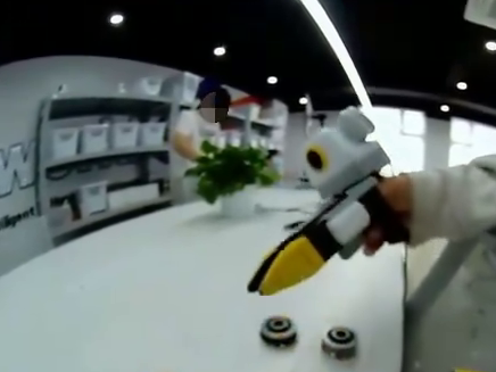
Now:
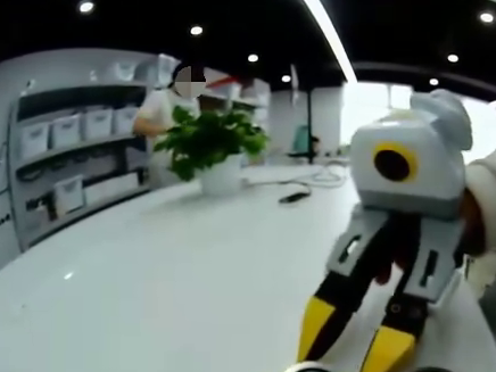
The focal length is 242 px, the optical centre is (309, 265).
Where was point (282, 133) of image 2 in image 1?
[296, 157]
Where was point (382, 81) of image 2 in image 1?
[396, 106]
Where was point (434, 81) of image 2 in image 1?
[445, 107]
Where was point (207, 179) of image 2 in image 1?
[227, 203]
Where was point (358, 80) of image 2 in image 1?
[373, 104]
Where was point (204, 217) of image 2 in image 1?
[225, 236]
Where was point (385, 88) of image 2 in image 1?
[398, 113]
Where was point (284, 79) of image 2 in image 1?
[302, 101]
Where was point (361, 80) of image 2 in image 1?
[375, 104]
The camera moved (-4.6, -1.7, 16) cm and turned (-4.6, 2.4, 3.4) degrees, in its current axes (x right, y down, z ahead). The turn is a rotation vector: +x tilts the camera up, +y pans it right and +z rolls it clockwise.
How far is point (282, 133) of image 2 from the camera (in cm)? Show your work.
In image 1: (296, 157)
Lens distortion: too large to triangulate
Estimated depth ~ 479.6 cm
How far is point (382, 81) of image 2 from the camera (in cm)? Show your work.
In image 1: (396, 106)
Lens distortion: too large to triangulate
Estimated depth ~ 395.9 cm
